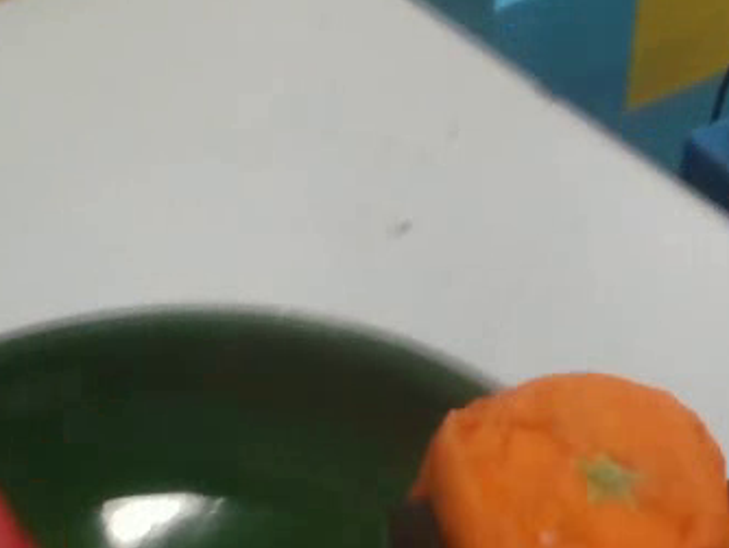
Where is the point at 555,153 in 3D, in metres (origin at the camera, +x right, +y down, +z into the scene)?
(0.065, -0.041, 0.456)

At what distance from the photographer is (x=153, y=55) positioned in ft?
1.716

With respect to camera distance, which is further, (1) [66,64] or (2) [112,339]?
(1) [66,64]

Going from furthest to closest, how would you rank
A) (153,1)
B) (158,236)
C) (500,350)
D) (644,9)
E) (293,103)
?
(644,9), (153,1), (293,103), (158,236), (500,350)

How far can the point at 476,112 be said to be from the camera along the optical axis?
18.88 inches

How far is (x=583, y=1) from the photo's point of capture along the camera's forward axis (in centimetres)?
113.6

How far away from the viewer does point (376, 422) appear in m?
0.325

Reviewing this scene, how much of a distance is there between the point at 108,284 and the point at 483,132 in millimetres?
146

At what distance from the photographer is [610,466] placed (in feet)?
0.589

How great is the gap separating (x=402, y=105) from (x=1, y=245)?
6.00 inches

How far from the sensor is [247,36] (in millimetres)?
534

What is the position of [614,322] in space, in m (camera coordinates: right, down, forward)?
(0.073, 0.014, 0.386)

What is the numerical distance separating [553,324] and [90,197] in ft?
0.542

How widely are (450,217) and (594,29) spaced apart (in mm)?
773

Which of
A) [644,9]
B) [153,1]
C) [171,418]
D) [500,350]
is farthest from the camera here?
[644,9]

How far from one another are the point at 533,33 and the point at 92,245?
756mm

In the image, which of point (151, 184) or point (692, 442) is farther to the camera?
point (151, 184)

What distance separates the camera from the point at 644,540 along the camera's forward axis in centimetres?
16.8

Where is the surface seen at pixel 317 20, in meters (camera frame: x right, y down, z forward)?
(-0.019, -0.102, 0.540)

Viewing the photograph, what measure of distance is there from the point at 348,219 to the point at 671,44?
866 mm

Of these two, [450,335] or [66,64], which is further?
[66,64]

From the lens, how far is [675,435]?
0.611 ft

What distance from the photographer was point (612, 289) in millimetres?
397
